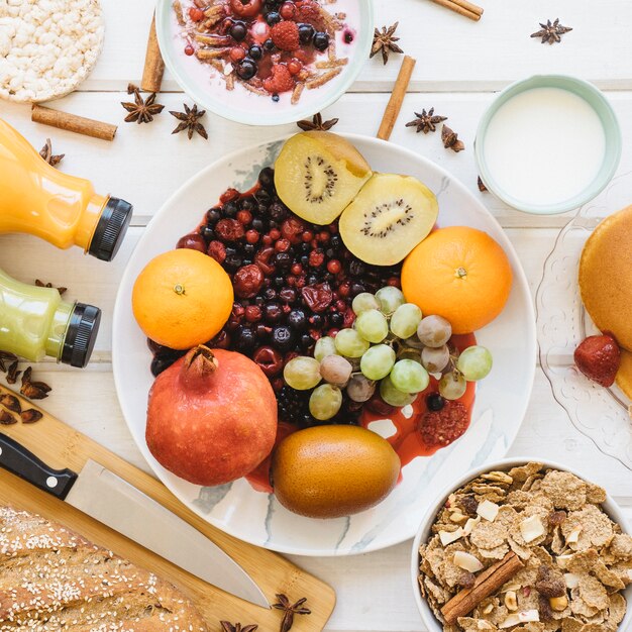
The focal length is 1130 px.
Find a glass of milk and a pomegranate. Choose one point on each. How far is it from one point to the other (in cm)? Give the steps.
Glass of milk: at (548, 144), depth ~ 69.2 cm
Pomegranate: at (211, 417), depth ~ 65.5 cm
Offset in the image plane ~ 26.2 cm
Depth offset = 69.2 - 65.5 = 3.7 cm
Total distance = sqrt(offset in the image plane**2 + depth offset**2) = sqrt(26.2**2 + 3.7**2) = 26.5 cm
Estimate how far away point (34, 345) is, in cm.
69.1
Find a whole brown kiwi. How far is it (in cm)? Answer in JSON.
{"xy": [333, 470], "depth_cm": 66.8}
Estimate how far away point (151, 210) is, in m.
0.740
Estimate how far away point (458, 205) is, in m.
0.717
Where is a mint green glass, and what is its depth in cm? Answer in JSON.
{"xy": [596, 106], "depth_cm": 68.8}
